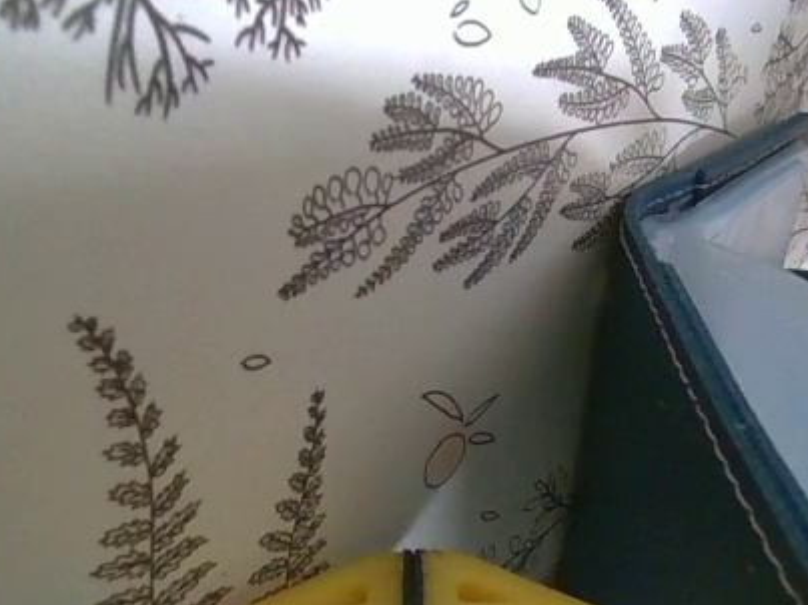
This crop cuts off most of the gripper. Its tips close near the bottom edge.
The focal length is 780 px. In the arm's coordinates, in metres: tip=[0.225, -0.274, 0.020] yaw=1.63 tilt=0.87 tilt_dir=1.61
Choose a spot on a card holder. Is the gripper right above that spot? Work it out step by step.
Card holder: pixel (794, 505)
Going straight down, the gripper lands at: (371, 561)
Gap right in the picture: about 0.010 m
Gap up in the picture: about 0.025 m
Picture right, in the arm's axes = (cos(yaw), sin(yaw)) = (cos(1.63), sin(1.63)) = (-0.059, 0.998)
Picture up, in the arm's axes = (-sin(yaw), cos(yaw)) = (-0.998, -0.059)
Move = gap right * picture right + gap up * picture up = 0.010 * (-0.059, 0.998) + 0.025 * (-0.998, -0.059) = (-0.026, 0.009) m
Goal = tip + move = (0.225, -0.274) + (-0.026, 0.009) = (0.199, -0.265) m
Distance to move = sqrt((-0.026)^2 + 0.009^2) = 0.028 m
Lined up (within 0.02 m)? 0.028 >= 0.02, so no
